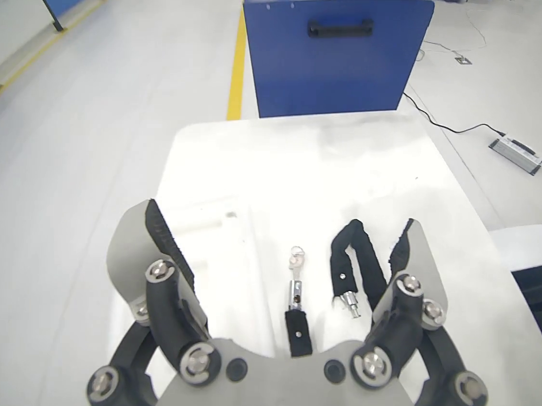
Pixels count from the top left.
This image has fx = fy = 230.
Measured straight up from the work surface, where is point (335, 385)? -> It's 28.0cm up.
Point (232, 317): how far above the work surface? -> Its height is 3.1cm.
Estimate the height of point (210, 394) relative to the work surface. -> Its height is 28.1cm.
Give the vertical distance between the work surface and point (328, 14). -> It's 19.4cm up.
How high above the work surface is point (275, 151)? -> Its height is 0.0cm.
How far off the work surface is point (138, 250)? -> Its height is 27.1cm.
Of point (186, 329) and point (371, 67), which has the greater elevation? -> Point (186, 329) is higher.
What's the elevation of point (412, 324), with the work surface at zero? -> Its height is 26.9cm.
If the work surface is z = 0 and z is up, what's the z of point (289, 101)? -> It's 0.0cm up.
